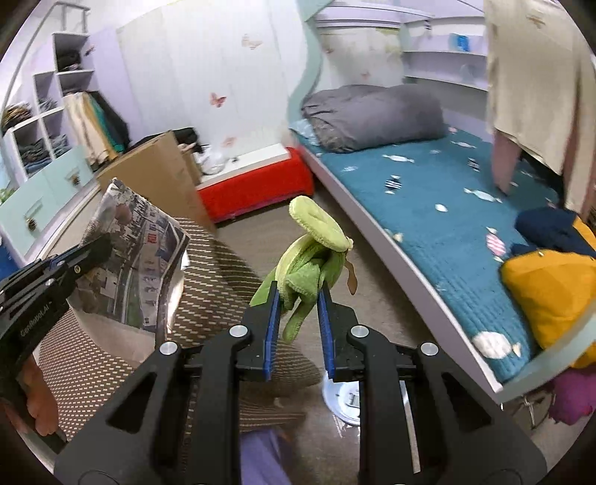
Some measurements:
### From where this photo was taken, how far away is the point at <313, 235>?
a) 113 mm
b) 160 mm
a) 113 mm

### Identify the one closer to the camera: the point at <254, 259> or the point at <314, 334>.
a) the point at <254, 259>
b) the point at <314, 334>
b) the point at <314, 334>

### The point at <138, 268> and the point at <455, 309>: how much farther off is the second one?
a) 878 mm
b) 282 mm
c) 601 mm
d) 412 mm
b) 282 mm

